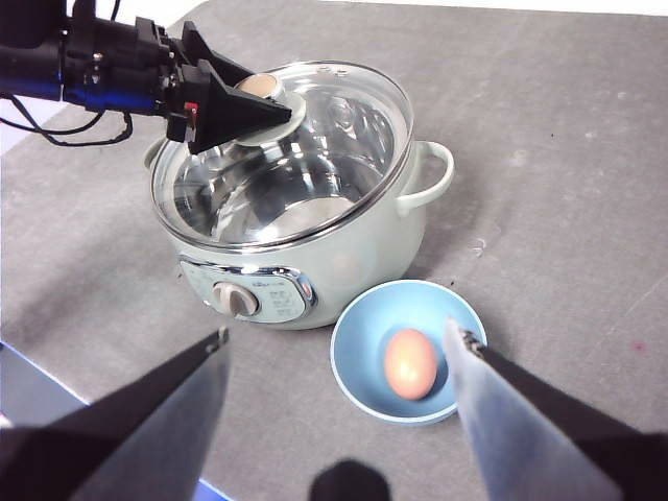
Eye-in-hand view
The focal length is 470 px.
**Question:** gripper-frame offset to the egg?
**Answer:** 5.5 centimeters right, then 14.4 centimeters down, then 19.5 centimeters forward.

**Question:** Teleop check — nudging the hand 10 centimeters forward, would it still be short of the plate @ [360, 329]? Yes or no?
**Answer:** Yes.

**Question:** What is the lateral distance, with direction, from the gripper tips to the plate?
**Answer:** 1.6 centimeters right.

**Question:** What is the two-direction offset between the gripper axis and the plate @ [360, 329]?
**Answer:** 1.6 centimeters right, then 13.5 centimeters down.

